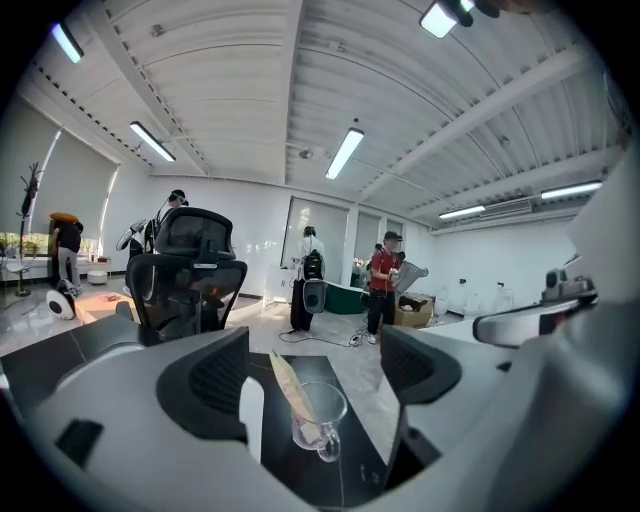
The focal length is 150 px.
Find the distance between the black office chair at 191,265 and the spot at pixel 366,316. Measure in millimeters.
Approximately 3330 millimeters

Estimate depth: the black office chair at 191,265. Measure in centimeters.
Approximately 43.1 centimeters

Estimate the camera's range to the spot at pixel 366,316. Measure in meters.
Approximately 3.118 meters

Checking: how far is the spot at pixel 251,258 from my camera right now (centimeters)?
Approximately 324.9 centimeters

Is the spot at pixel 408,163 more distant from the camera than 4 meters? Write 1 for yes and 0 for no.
0

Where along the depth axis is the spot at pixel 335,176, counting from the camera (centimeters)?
Approximately 246.1 centimeters

